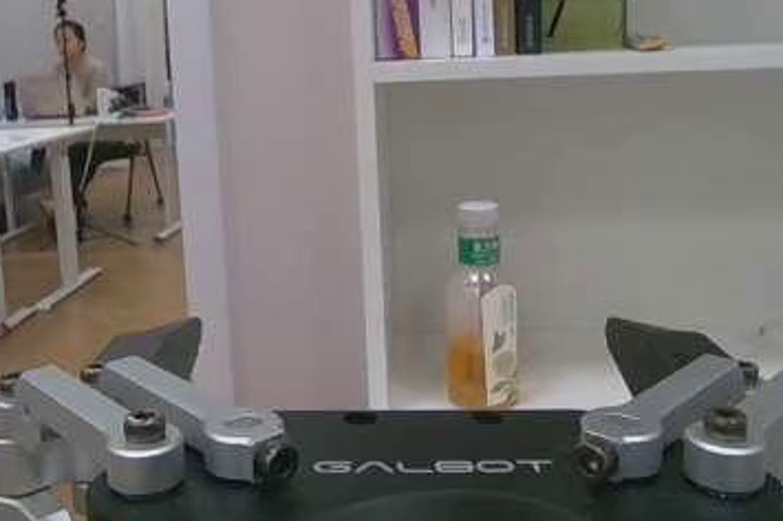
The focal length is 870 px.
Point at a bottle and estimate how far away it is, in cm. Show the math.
Pixel: (481, 356)
Edges: (448, 304), (515, 304)
Apparent size = 515 - 448 = 67 px
Actual size ~ 6.3 cm
Depth = focal length * actual size / apparent size = 870 * 6.3 / 67 = 81.8 cm
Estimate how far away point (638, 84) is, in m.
1.009
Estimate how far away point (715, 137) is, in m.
1.010
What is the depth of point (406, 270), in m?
1.058
